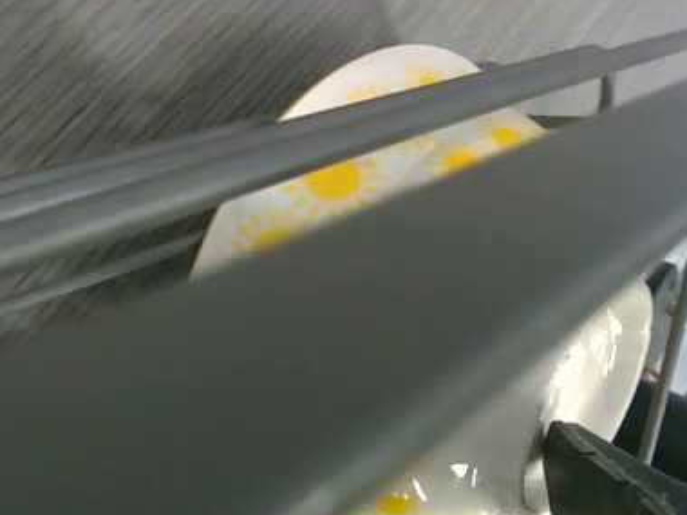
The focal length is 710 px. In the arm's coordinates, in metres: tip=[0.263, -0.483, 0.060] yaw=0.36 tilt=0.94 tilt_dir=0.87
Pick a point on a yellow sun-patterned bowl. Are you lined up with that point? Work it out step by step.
Yellow sun-patterned bowl: at (481, 476)
Spot straight below the gripper: (361, 421)
Gap right in the image ≈ -0.002 m
Gap up in the image ≈ 0.003 m
Image right, in the arm's axes = (cos(yaw), sin(yaw)) = (cos(0.36), sin(0.36)) = (0.936, 0.352)
Image up, in the arm's axes = (-sin(yaw), cos(yaw)) = (-0.352, 0.936)
Move = gap right × image right + gap up × image up = -0.002 × (0.936, 0.352) + 0.003 × (-0.352, 0.936) = (-0.003, 0.002) m
New position = tip + move = (0.263, -0.483) + (-0.003, 0.002) = (0.260, -0.481) m
Distance to move = √((-0.003)² + 0.002²) = 0.004 m
Lined up (within 0.02 m)? 0.004 < 0.02, so yes
